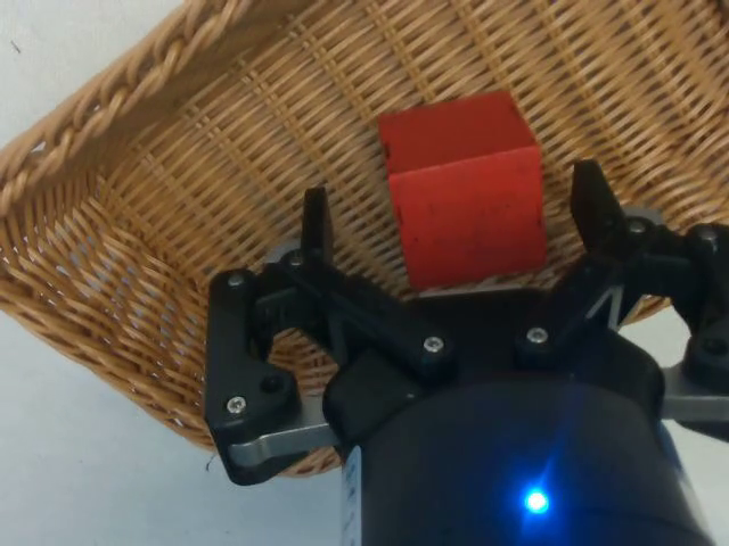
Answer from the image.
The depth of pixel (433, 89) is 265 mm.
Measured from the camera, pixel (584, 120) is 276 mm away.
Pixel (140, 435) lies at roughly 399 mm from the camera.
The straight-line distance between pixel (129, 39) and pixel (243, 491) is 277 mm.
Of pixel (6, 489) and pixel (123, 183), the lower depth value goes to pixel (123, 183).
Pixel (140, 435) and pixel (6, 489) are 103 mm apart.
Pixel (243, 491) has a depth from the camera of 432 mm.
